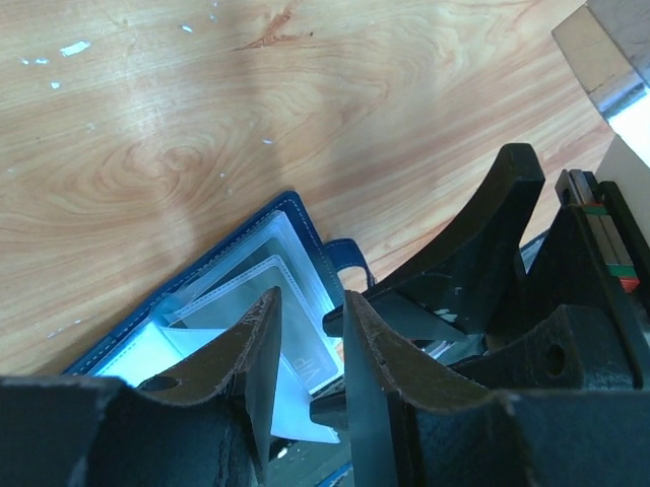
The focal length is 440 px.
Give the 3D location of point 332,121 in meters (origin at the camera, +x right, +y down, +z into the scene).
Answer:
(0.003, -0.058, 0.208)

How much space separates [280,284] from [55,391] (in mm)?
159

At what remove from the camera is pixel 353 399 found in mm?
107

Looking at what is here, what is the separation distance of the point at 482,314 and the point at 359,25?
0.142 meters

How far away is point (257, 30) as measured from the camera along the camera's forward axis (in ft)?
0.563

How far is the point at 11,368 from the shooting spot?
0.160m

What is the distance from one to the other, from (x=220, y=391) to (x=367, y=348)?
3.7 centimetres

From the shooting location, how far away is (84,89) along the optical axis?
0.144m

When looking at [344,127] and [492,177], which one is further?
[344,127]

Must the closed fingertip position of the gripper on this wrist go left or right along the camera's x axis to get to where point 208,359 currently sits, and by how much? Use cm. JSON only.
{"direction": "left", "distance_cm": 1.8}

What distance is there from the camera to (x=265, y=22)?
0.565ft

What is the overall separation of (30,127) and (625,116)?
16.2cm

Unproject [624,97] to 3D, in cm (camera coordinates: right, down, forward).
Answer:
(5.8, -2.8, 8.5)

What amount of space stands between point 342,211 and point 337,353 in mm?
77

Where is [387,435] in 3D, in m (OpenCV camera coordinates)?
(0.009, 0.028, 0.064)

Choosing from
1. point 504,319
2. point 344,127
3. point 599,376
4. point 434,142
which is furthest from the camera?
point 434,142

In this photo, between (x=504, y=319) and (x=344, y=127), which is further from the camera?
(x=344, y=127)

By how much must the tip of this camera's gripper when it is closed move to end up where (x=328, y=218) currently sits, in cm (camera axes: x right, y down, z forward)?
(0.6, -3.2, 8.0)

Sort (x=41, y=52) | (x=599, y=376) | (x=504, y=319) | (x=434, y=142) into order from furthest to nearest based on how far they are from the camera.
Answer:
(x=434, y=142) → (x=504, y=319) → (x=41, y=52) → (x=599, y=376)

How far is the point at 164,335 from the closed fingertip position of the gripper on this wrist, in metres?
0.073

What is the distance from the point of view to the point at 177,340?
184mm

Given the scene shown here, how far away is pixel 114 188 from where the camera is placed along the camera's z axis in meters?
0.160

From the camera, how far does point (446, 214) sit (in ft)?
0.954

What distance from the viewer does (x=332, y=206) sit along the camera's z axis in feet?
0.747

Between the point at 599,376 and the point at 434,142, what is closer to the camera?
the point at 599,376

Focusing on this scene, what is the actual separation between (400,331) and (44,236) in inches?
6.07

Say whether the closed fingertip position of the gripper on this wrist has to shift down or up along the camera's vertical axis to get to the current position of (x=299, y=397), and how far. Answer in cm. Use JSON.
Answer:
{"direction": "down", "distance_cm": 5.1}
